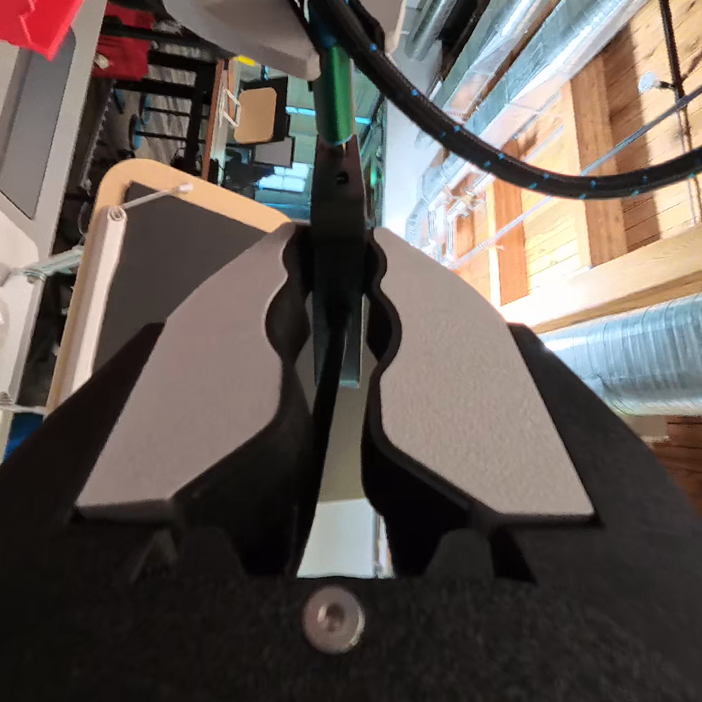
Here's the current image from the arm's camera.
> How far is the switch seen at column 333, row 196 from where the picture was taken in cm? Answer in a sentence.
From the look of it, the switch seen at column 333, row 196 is 11.1 centimeters from the camera.
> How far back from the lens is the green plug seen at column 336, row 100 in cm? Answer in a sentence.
The camera is separated from the green plug seen at column 336, row 100 by 11.5 centimeters.
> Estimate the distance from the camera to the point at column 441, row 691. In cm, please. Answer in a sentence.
The distance from the camera to the point at column 441, row 691 comes out to 5.0 centimeters.
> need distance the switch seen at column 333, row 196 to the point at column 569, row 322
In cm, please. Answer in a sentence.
Going straight from the switch seen at column 333, row 196 to the point at column 569, row 322 covers 354.5 centimeters.
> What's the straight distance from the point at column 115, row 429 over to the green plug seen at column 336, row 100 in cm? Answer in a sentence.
The distance from the point at column 115, row 429 to the green plug seen at column 336, row 100 is 9.0 centimeters.
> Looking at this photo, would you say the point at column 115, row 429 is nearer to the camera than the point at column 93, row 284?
Yes
